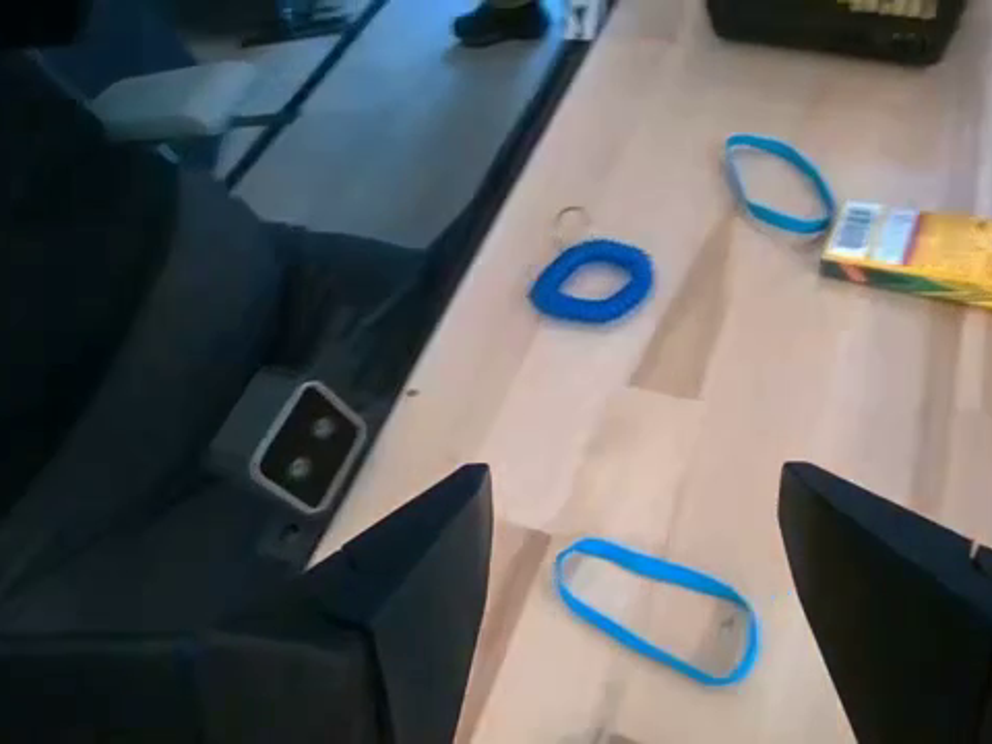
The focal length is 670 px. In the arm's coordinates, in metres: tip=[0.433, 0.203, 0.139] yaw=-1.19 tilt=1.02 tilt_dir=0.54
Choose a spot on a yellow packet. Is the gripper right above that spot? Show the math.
Yellow packet: at (955, 253)
Spot straight below the gripper: (724, 676)
Offset right in the picture ≈ 0.113 m
Offset up in the picture ≈ 0.151 m
Picture right, in the arm's axes = (cos(yaw), sin(yaw)) = (cos(-1.19), sin(-1.19)) = (0.372, -0.928)
Picture up, in the arm's axes = (-sin(yaw), cos(yaw)) = (0.928, 0.372)
Move = offset right × picture right + offset up × picture up = 0.113 × (0.372, -0.928) + 0.151 × (0.928, 0.372) = (0.182, -0.049) m
Target = tip + move = (0.433, 0.203) + (0.182, -0.049) = (0.615, 0.154) m
Distance to move = √(0.182² + (-0.049)²) = 0.188 m
Lined up (within 0.02 m)? 0.188 ≥ 0.02, so no
